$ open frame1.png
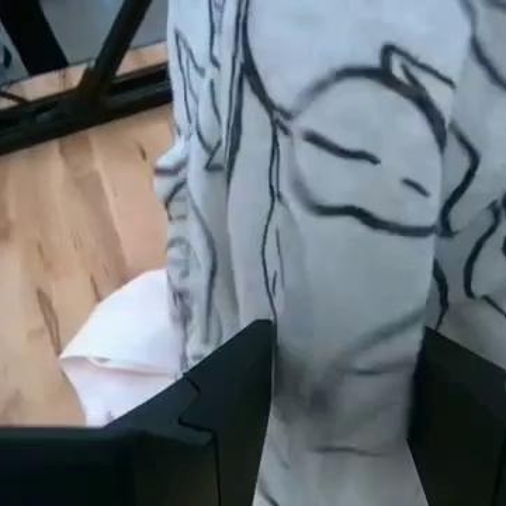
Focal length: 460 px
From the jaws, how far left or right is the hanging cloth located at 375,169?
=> right: 0.3 centimeters
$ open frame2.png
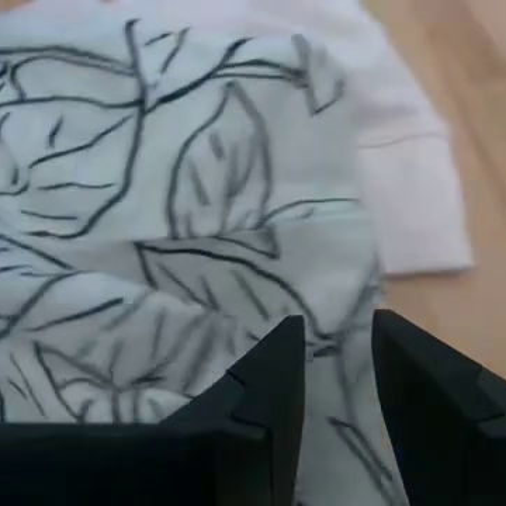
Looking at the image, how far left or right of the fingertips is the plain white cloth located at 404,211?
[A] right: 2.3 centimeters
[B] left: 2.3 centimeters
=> [A] right: 2.3 centimeters
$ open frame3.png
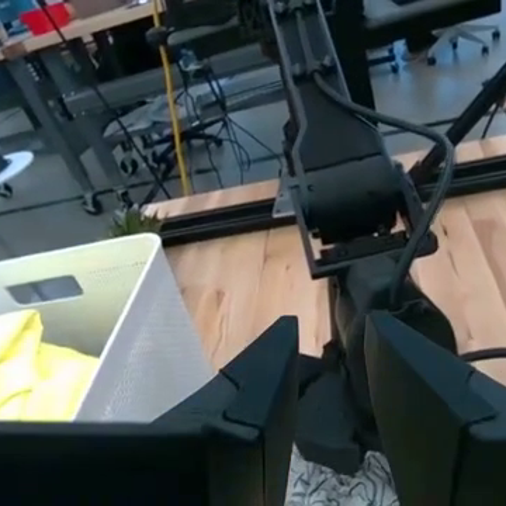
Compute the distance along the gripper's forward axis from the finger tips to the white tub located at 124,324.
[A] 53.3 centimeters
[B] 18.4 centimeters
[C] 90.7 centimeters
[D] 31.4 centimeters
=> [B] 18.4 centimeters
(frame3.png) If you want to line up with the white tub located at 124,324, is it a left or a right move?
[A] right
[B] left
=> [B] left
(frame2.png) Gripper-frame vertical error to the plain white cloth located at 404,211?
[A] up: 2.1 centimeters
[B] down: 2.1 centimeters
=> [A] up: 2.1 centimeters
